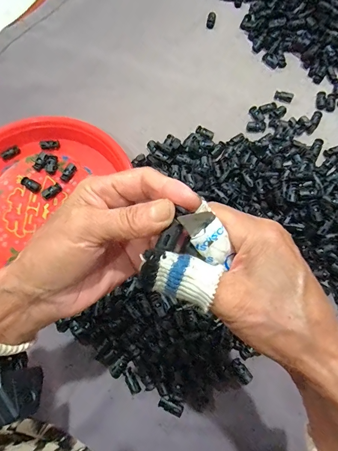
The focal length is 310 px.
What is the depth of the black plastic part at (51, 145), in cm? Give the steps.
Edges: (39, 146), (60, 144)
Physical span ≈ 3.0 cm
Span in the image = √((60 − 39)² + (146 − 144)²) = 21 px
Depth = focal length × physical span / span in the image = 310 × 3.0 / 21 = 44.3 cm
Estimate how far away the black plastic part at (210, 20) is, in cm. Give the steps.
Edges: (212, 11), (209, 29)
Physical span ≈ 3.2 cm
Span in the image = √((212 − 209)² + (29 − 11)²) = 18 px
Depth = focal length × physical span / span in the image = 310 × 3.2 / 18 = 55.1 cm
